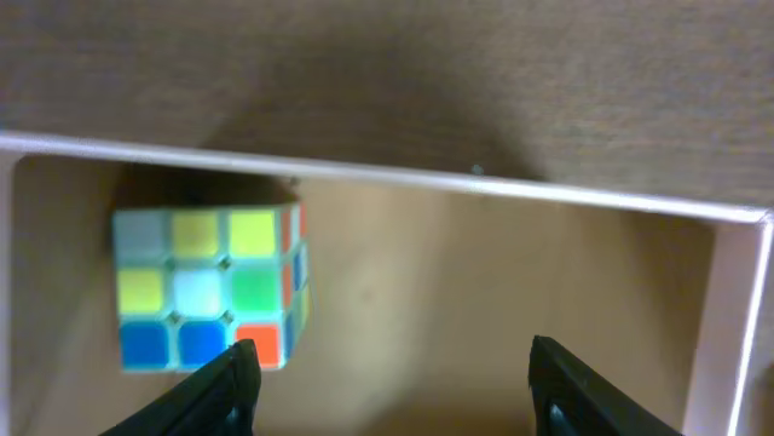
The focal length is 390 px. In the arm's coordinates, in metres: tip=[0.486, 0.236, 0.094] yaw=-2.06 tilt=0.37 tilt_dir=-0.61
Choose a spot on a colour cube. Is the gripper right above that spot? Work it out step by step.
Colour cube: pixel (207, 285)
Where the gripper would land: (374, 275)
Offset right in the image: about -0.065 m
Offset up in the image: about 0.005 m, after correcting for the viewing angle (in raw pixels, the point is below the landing spot)
Image right, in the arm's axes = (cos(yaw), sin(yaw)) = (cos(-2.06), sin(-2.06)) = (-0.470, -0.883)
Image up, in the arm's axes = (-sin(yaw), cos(yaw)) = (0.883, -0.470)
Move = offset right * image right + offset up * image up = -0.065 * (-0.470, -0.883) + 0.005 * (0.883, -0.470) = (0.035, 0.055) m
New position = tip + move = (0.486, 0.236) + (0.035, 0.055) = (0.521, 0.291) m
Distance to move = sqrt(0.035^2 + 0.055^2) = 0.065 m
Lined up (within 0.02 m)? 0.065 >= 0.02, so no
